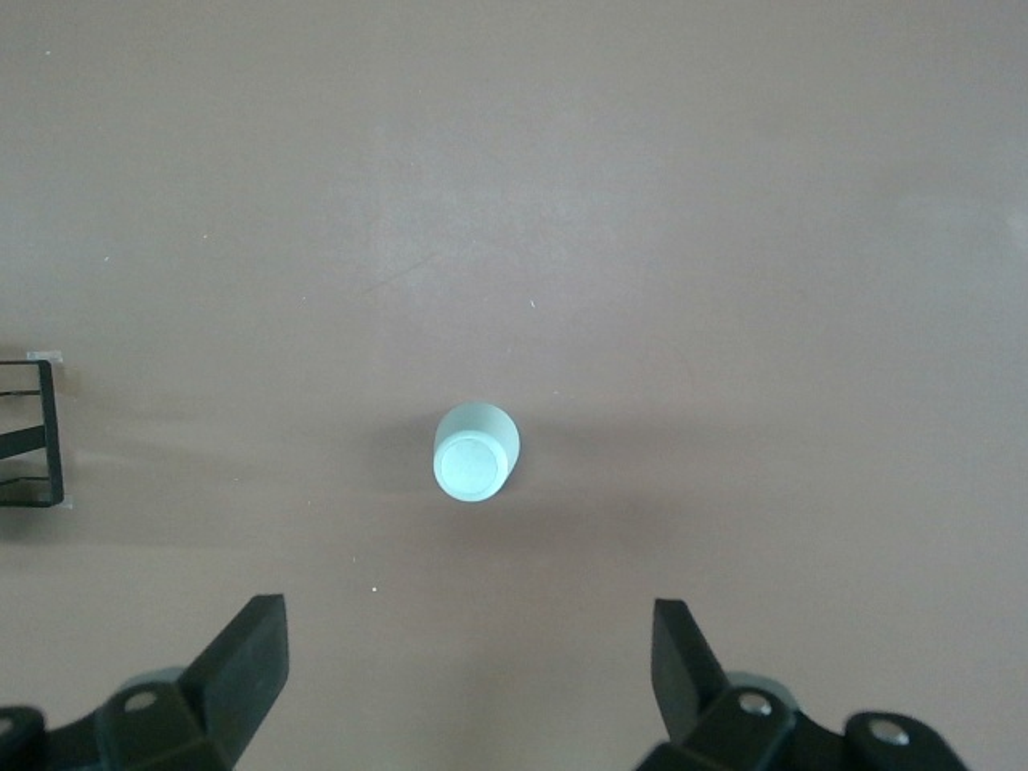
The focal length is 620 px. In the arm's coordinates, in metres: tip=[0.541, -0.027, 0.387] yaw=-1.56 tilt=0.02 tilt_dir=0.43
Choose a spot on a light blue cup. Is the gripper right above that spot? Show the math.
Light blue cup: pixel (476, 434)
Going straight down, the gripper lands at: (505, 414)
Offset right in the picture ≈ -0.021 m
Offset up in the picture ≈ -0.006 m
Picture right, in the arm's axes = (cos(yaw), sin(yaw)) = (cos(-1.56), sin(-1.56)) = (0.011, -1.000)
Picture up, in the arm's axes = (-sin(yaw), cos(yaw)) = (1.000, 0.011)
Move = offset right · picture right + offset up · picture up = -0.021 · (0.011, -1.000) + (-0.006) · (1.000, 0.011) = (-0.006, 0.021) m
Goal = tip + move = (0.541, -0.027) + (-0.006, 0.021) = (0.535, -0.006) m
Distance to move = √((-0.006)² + 0.021²) = 0.022 m
Lined up (within 0.02 m)? 0.022 ≥ 0.02, so no
